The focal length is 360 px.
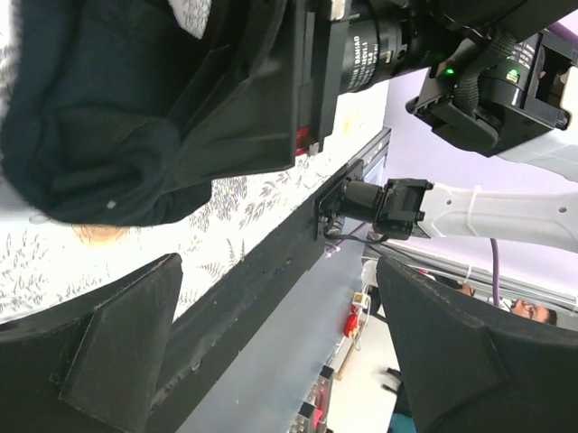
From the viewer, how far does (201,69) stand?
7.31 inches

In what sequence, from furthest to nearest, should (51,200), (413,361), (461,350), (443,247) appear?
(443,247)
(51,200)
(413,361)
(461,350)

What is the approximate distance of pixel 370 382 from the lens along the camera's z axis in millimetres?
2454

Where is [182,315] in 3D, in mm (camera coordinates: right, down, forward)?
(-81, 79, 291)

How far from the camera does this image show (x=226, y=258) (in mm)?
328

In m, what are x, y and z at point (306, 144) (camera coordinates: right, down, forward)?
(0.015, -0.044, 0.209)

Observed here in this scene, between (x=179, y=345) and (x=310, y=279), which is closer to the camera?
(x=179, y=345)

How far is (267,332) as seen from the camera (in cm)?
46.4

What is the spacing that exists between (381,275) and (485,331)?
0.07 meters

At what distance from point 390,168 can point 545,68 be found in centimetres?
61.3

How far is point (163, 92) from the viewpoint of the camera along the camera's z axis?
0.609 ft

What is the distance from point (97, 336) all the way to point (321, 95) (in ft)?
0.49

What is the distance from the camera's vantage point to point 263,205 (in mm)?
364

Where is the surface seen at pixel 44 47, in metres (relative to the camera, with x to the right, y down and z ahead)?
(-0.100, -0.073, 0.148)

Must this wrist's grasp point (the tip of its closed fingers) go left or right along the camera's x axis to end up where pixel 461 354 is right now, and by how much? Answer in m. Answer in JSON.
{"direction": "right", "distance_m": 0.042}

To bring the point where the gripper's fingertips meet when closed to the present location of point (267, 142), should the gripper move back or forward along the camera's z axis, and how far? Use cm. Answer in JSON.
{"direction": "forward", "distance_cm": 5.2}

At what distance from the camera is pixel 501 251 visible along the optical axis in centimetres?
77.0

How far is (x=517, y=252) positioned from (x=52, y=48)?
0.87 m

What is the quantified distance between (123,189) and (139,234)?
0.09 m

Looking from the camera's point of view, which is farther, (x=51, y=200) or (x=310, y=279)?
(x=310, y=279)

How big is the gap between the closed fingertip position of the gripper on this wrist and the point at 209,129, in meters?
0.08

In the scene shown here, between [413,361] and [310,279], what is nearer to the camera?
[413,361]

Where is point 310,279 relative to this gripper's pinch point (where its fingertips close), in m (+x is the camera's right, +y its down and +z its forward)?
(0.047, 0.077, 0.416)

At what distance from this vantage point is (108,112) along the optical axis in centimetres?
15.6

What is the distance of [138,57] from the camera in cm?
16.7

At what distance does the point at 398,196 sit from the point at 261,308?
25.5 centimetres

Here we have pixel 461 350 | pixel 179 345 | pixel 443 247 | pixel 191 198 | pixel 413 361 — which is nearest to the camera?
pixel 461 350
